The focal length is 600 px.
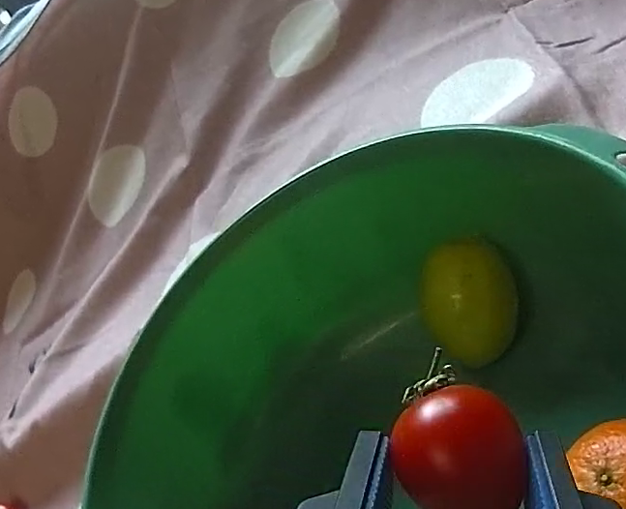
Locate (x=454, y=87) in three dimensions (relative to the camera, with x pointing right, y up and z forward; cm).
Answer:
(7.8, 9.7, 32.9)

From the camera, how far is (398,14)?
400mm

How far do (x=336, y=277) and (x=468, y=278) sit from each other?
57 mm

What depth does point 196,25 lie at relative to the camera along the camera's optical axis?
0.49 meters

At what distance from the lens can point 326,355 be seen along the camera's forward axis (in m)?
0.24

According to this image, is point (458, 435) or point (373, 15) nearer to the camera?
point (458, 435)

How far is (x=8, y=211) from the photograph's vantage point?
23.61 inches

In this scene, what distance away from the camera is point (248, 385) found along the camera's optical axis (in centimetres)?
24.4

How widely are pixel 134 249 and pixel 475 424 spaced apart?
1.216 feet

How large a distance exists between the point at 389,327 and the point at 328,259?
0.04m

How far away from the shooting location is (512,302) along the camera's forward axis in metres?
0.20

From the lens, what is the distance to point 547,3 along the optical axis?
32.8cm

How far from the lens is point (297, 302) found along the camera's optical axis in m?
0.24

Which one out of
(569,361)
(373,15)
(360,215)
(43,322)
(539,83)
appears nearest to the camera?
(569,361)

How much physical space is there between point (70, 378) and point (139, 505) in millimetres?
199

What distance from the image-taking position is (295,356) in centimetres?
24.7

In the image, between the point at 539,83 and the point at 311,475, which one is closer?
the point at 311,475

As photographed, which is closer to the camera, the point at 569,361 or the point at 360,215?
the point at 569,361

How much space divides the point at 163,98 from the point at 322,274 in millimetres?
327

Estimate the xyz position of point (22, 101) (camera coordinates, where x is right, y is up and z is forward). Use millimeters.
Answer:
(-310, 159, 559)

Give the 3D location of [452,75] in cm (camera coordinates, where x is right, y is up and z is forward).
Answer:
(7.9, 10.7, 33.7)

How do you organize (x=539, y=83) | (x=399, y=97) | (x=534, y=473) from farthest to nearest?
(x=399, y=97), (x=539, y=83), (x=534, y=473)

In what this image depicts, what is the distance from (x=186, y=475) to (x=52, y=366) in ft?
0.76
